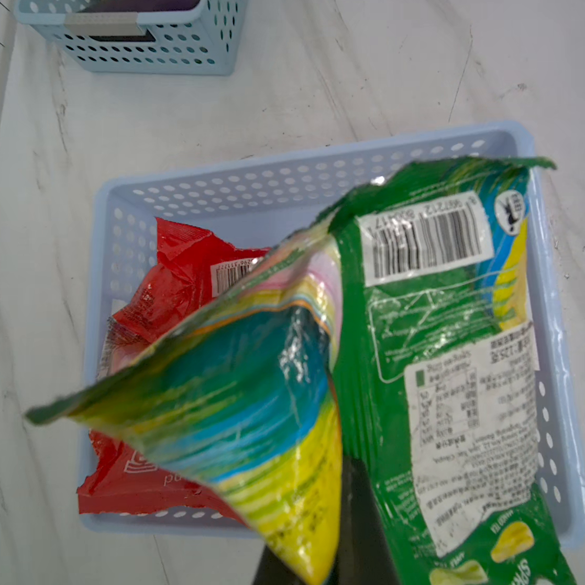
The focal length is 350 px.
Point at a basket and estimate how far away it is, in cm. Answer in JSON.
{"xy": [168, 42], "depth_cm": 34.0}
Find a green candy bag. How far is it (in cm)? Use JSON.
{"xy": [438, 354], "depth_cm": 9.3}
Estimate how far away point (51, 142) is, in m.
0.41
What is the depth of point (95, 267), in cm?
28.6
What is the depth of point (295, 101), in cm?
36.4
